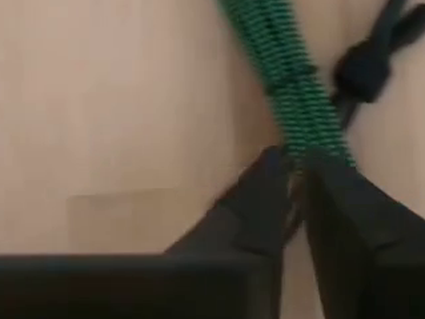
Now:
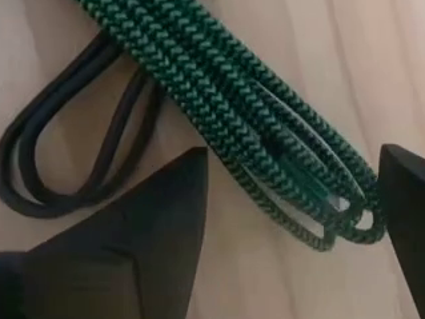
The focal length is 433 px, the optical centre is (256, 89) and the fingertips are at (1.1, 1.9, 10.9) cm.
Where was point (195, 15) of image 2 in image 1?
[339, 146]
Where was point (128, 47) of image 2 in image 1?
[296, 162]
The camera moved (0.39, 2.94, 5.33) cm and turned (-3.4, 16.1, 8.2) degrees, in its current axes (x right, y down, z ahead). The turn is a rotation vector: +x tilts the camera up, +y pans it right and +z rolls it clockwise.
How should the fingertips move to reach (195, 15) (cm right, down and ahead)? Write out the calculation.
Same point in image 1: (339, 146)
Lens distortion: small
Corrected for the turn = (339, 146) rotated by (3.4, -16.1, -8.2) degrees = (222, 116)
Disparity in y = 116 - 15 = 101 px
Pixels from centre = 116 - 89 = 27 px
Depth = (focal length · move down - pixels from centre · move ahead) / disparity = (433 · 2.94 - 27 · 5.33) / 101 = (1273.02 - 143.91) / 101 = 1129.11 / 101 = 11.2 cm
Right of the camera = (x - centre x) · depth / focal length = (195 - 256) · 11.2 / 433 = -1.6 cm
Down from the camera = (y - centre y) · depth / focal length = (15 - 89) · 11.2 / 433 = -1.9 cm
From the fingertips = (right, down, depth) - fingertips = (-1.6, -1.9, 11.2) - (1.1, 1.9, 10.9) = (-2.7, -3.8, 0.3) cm
Is that point where the fingertips would close? no
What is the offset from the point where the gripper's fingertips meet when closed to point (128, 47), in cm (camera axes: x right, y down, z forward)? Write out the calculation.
Same point in image 1: (296, 162)
Lens distortion: small
Corrected for the turn = (296, 162) rotated by (3.4, -16.1, -8.2) degrees = (182, 139)
Disparity in y = 139 - 47 = 92 px
Pixels from centre = 139 - 89 = 50 px
Depth = (focal length · move down - pixels from centre · move ahead) / disparity = (433 · 2.94 - 50 · 5.33) / 92 = (1273.02 - 266.5) / 92 = 1006.52 / 92 = 10.9 cm
Right of the camera = (x - centre x) · depth / focal length = (128 - 256) · 10.9 / 433 = -3.2 cm
Down from the camera = (y - centre y) · depth / focal length = (47 - 89) · 10.9 / 433 = -1.1 cm
From the fingertips = (right, down, depth) - fingertips = (-3.2, -1.1, 10.9) - (1.1, 1.9, 10.9) = (-4.3, -3.0, 0.0) cm
Is that point where the fingertips would close? no
